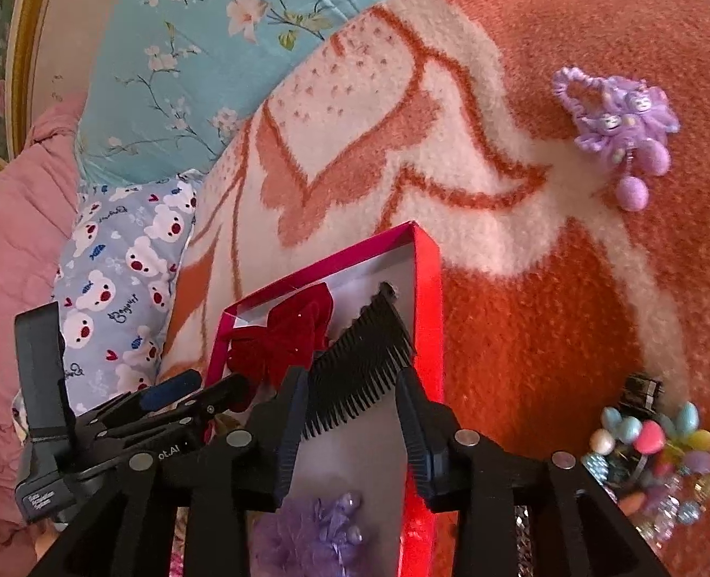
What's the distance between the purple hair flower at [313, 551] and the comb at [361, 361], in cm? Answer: 10.5
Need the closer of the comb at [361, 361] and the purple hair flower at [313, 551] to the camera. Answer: purple hair flower
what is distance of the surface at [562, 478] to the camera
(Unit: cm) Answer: 6.0
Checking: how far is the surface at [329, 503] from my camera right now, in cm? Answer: 14.8
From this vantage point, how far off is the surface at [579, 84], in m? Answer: 0.135
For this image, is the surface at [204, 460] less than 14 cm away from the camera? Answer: Yep.
